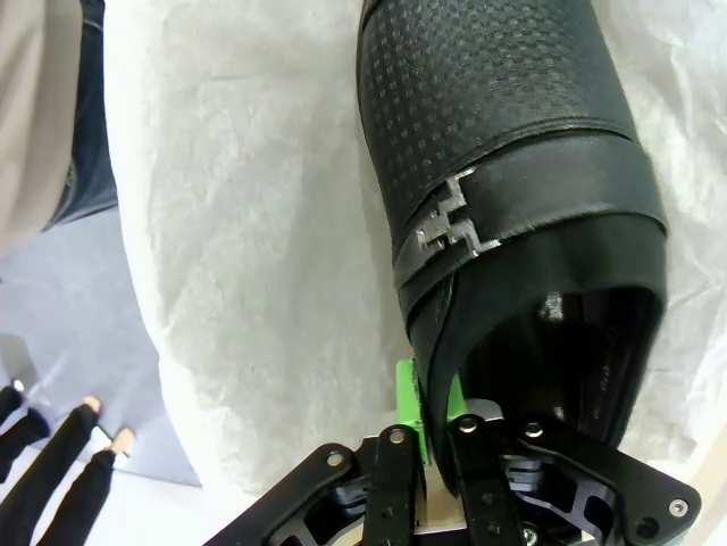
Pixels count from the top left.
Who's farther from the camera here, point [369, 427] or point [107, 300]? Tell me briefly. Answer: Point [107, 300] is further.
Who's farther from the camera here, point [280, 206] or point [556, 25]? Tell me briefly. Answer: Point [280, 206] is further.
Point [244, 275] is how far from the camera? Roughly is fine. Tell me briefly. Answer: It's about 13 cm away.
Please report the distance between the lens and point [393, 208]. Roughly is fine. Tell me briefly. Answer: 13 cm.
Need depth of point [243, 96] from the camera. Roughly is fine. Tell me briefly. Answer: 12 cm, roughly.
